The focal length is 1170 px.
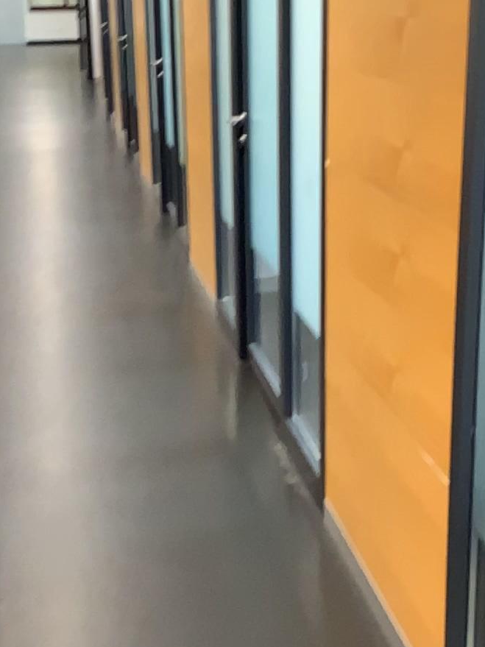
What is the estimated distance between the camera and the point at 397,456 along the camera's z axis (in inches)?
105

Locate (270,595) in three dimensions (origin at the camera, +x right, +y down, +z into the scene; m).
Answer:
(0.07, 0.71, 3.06)

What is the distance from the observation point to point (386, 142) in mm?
2550

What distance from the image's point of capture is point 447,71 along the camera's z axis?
2.36 meters

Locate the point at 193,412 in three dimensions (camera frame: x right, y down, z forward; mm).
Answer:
(-179, 328, 4286)

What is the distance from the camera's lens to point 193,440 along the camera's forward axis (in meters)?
4.05

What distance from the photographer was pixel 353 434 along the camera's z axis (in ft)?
9.62

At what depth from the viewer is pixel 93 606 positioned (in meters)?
3.01

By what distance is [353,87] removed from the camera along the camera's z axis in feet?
8.44

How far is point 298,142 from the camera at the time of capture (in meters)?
3.67

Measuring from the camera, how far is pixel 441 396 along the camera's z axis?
236 centimetres

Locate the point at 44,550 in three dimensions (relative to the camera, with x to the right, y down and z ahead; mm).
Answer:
(-563, 647, 3314)
